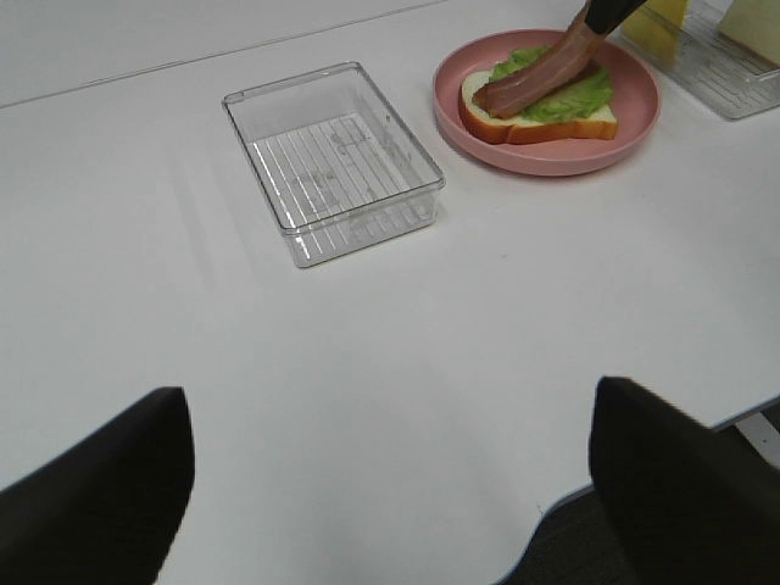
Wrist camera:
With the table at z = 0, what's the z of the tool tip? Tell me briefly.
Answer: The tool tip's height over the table is 0.241 m.
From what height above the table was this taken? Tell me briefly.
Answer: The camera is 0.354 m above the table.
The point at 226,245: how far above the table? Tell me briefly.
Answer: The point at 226,245 is 0.000 m above the table.
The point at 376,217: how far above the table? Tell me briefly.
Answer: Relative to the table, the height of the point at 376,217 is 0.025 m.
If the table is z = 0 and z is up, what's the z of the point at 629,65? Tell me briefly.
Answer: Relative to the table, the height of the point at 629,65 is 0.030 m.
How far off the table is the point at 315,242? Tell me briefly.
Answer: Relative to the table, the height of the point at 315,242 is 0.020 m.
